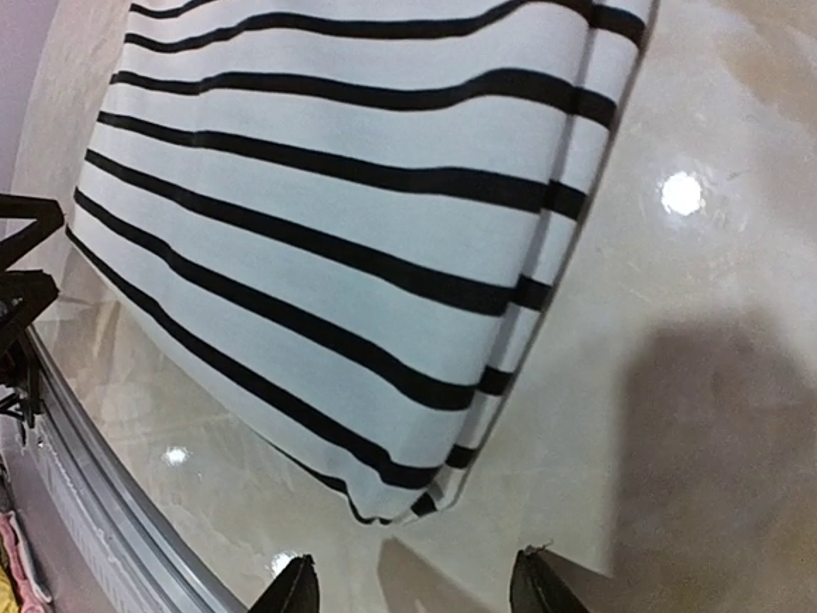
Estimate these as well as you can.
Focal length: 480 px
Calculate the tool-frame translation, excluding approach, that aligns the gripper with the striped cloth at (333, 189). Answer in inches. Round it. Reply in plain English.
1 inch to the left and 3 inches up, roughly.
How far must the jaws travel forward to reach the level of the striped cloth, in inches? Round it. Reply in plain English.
I'd say 2 inches.
